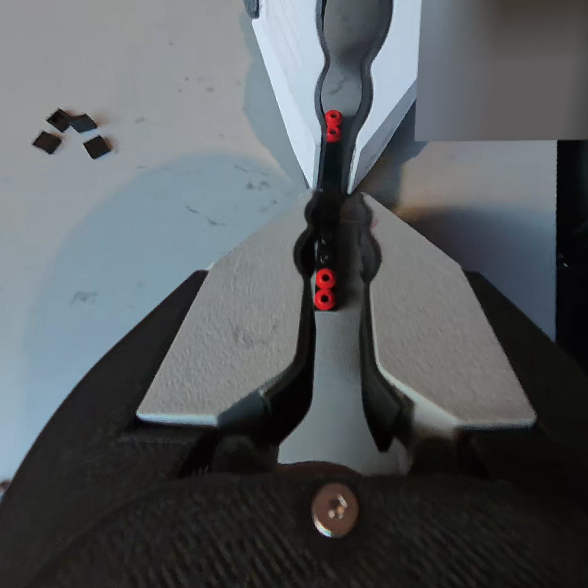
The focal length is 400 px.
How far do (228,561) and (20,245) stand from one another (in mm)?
163

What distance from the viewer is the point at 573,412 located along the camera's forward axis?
6.4 centimetres

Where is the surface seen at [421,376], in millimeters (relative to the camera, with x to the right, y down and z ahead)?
(23, 14, 71)

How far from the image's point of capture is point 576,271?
0.169 m

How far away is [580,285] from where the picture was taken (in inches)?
6.63

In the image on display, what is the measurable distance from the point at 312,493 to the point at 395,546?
0.038 ft

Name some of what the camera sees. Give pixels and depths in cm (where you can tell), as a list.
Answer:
- thin black beam [330, 170]
- grey table [21, 221]: 17.2 cm

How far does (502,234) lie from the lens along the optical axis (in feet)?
0.518

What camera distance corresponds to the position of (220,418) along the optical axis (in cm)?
7.0

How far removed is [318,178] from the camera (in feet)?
0.495

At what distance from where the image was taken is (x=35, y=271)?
169mm

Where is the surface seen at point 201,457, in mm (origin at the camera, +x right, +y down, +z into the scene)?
(-13, 24, 67)

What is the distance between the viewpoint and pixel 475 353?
0.074m
